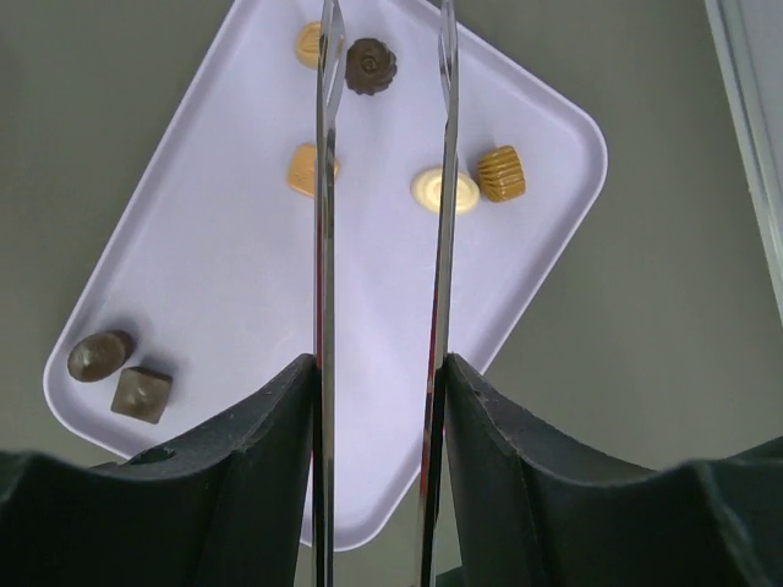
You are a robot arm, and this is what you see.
<question>The tan chocolate at pixel (502, 176): left or right of the hand? Format: JSON</question>
<answer>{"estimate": "right"}</answer>
<question>Looking down the gripper's axis, how far ahead of the tips is the tan chocolate at pixel (502, 176) (meters)? Format: JSON</question>
<answer>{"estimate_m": 0.135}</answer>
